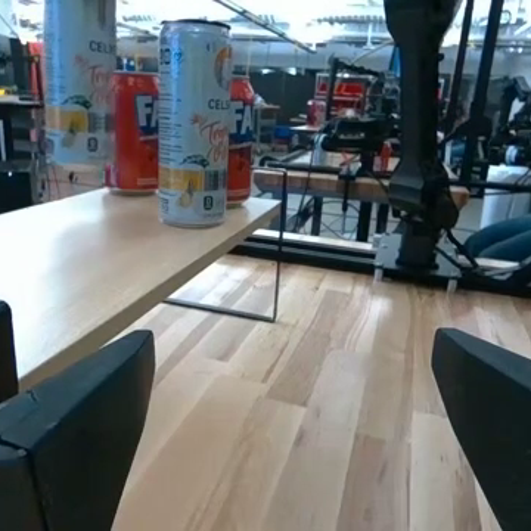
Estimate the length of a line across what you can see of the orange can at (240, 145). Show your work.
Physical span ≈ 11.8 cm
Endpoints: (239, 204), (243, 77)
Span in pixels = sqrt((243 - 239)^2 + (204 - 77)^2) = 127 px
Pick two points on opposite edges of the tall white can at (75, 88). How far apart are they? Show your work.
Physical span ≈ 5.1 cm
Endpoints: (46, 88), (111, 88)
Span in pixels = 111 - 46 = 65 px
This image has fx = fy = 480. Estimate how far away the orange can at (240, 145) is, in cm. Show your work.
Depth = focal length * physical span / span in pixels = 480 * 11.8 / 127 = 44.6 cm
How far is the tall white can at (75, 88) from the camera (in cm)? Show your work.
Depth = focal length * physical span / span in pixels = 480 * 5.1 / 65 = 37.7 cm
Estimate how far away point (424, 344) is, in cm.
54.2
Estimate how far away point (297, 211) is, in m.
2.178
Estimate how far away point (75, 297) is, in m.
0.253
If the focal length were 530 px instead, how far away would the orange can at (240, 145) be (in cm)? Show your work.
Depth = focal length * physical span / span in pixels = 530 * 11.8 / 127 = 49.2 cm
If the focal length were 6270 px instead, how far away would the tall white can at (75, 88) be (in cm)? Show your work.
Depth = focal length * physical span / span in pixels = 6270 * 5.1 / 65 = 492.0 cm
